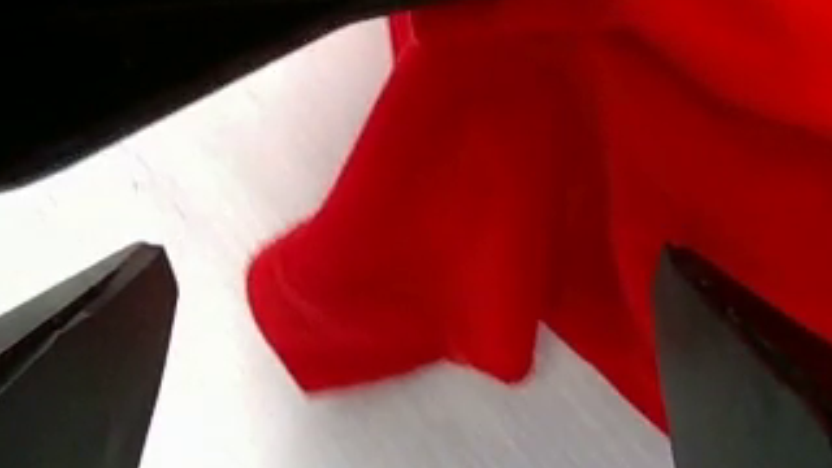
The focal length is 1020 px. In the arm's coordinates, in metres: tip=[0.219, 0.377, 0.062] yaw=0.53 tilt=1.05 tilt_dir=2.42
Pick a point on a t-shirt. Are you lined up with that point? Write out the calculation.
T-shirt: pixel (404, 289)
Spot straight below the gripper: (506, 269)
Offset right in the image ≈ -0.021 m
Offset up in the image ≈ -0.005 m
Image right, in the arm's axes = (cos(yaw), sin(yaw)) = (cos(0.53), sin(0.53)) = (0.863, 0.506)
Image up, in the arm's axes = (-sin(yaw), cos(yaw)) = (-0.506, 0.863)
Move = offset right * image right + offset up * image up = -0.021 * (0.863, 0.506) + (-0.005) * (-0.506, 0.863) = (-0.016, -0.015) m
Goal = tip + move = (0.219, 0.377) + (-0.016, -0.015) = (0.203, 0.362) m
Length of the move = sqrt((-0.016)^2 + (-0.015)^2) = 0.022 m
Lined up (within 0.02 m)? 0.022 >= 0.02, so no
